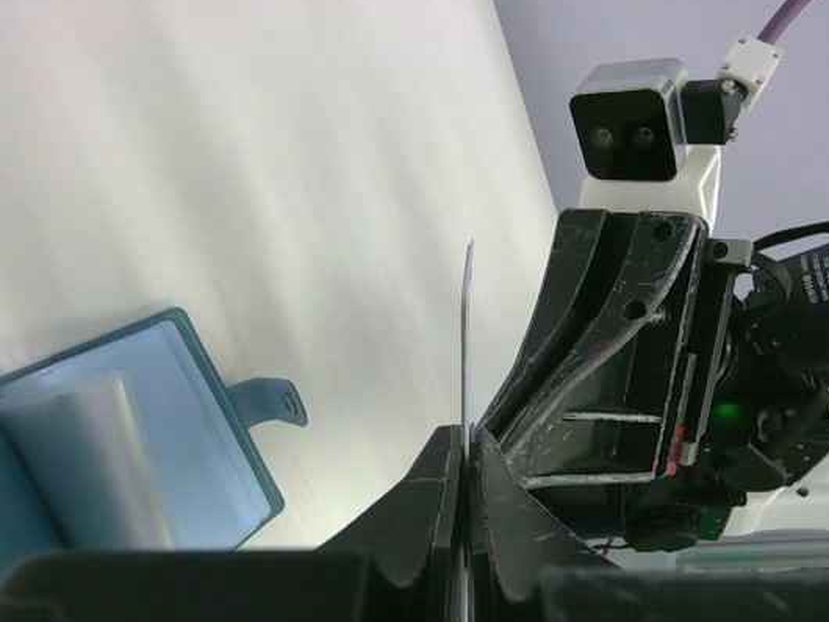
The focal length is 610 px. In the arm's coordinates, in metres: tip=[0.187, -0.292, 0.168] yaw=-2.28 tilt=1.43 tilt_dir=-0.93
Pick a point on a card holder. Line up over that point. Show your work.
Card holder: at (114, 444)
Where the gripper would land: (140, 511)
Gap right in the picture ≈ -0.017 m
Gap up in the picture ≈ 0.020 m
Picture right, in the arm's axes = (cos(yaw), sin(yaw)) = (cos(-2.28), sin(-2.28)) = (-0.651, -0.759)
Picture up, in the arm's axes = (-sin(yaw), cos(yaw)) = (0.759, -0.651)
Move = gap right * picture right + gap up * picture up = -0.017 * (-0.651, -0.759) + 0.020 * (0.759, -0.651) = (0.026, 0.000) m
Target = tip + move = (0.187, -0.292) + (0.026, 0.000) = (0.213, -0.292) m
Distance to move = sqrt(0.026^2 + 0.000^2) = 0.026 m
Lined up before the move (within 0.02 m)? 0.026 >= 0.02, so no
